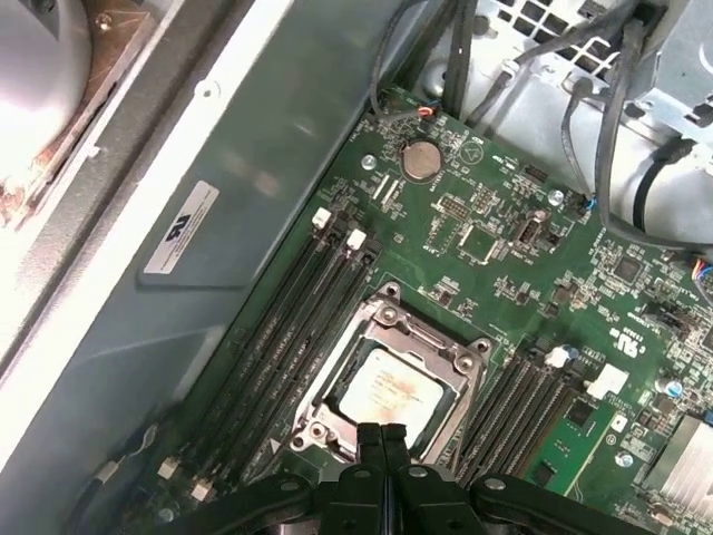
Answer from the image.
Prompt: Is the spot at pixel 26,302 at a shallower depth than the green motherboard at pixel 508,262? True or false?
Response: True

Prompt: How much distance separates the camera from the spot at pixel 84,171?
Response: 3.4in

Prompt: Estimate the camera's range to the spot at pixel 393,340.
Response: 8.9in

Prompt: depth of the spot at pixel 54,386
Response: 3.5in

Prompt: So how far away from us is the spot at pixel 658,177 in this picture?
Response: 9.6in

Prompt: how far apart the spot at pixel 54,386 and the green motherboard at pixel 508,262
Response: 8.1in

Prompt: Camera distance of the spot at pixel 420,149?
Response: 9.1in

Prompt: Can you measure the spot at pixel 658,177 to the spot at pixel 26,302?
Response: 11.3in

